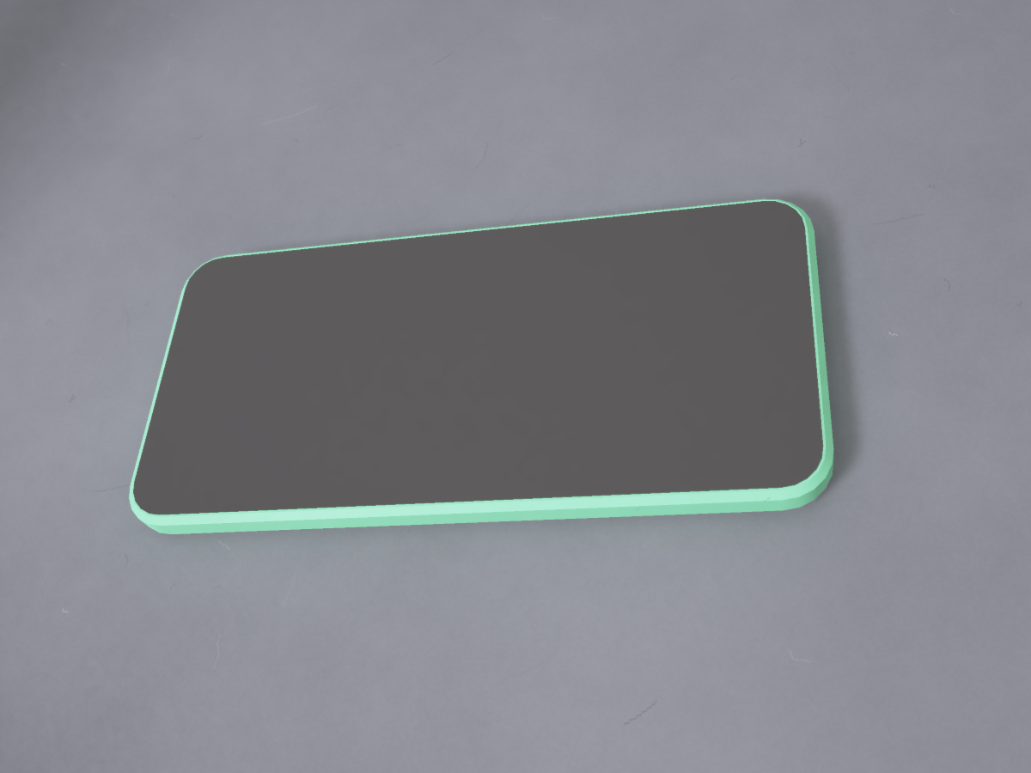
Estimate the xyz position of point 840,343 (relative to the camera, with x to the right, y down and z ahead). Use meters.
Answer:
(0.072, -0.009, 0.245)

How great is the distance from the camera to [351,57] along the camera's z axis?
334 millimetres

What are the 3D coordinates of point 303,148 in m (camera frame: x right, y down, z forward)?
(-0.061, -0.068, 0.319)

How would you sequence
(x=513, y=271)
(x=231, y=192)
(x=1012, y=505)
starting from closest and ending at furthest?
(x=1012, y=505) < (x=513, y=271) < (x=231, y=192)

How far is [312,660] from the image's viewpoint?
0.237m

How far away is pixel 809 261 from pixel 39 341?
0.673 feet

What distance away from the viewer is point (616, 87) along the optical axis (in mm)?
301

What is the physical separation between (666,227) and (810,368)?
0.052 m

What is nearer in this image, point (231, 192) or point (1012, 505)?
point (1012, 505)

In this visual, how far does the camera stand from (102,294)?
30.8 cm

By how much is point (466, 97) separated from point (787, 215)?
0.104m

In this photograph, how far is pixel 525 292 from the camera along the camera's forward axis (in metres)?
0.263

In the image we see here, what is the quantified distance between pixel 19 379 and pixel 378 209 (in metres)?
0.107

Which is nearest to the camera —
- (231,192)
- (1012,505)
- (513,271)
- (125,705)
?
(1012,505)

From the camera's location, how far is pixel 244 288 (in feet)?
0.936

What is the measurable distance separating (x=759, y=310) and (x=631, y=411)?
0.121 ft

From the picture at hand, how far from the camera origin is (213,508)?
25.3 cm

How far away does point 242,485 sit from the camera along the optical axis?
0.254 meters

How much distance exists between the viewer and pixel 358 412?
25.7cm

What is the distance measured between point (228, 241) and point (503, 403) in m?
0.106

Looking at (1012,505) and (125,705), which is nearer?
(1012,505)

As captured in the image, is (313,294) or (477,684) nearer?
(477,684)

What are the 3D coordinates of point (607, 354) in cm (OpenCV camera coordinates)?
(2.0, -0.7, 24.8)
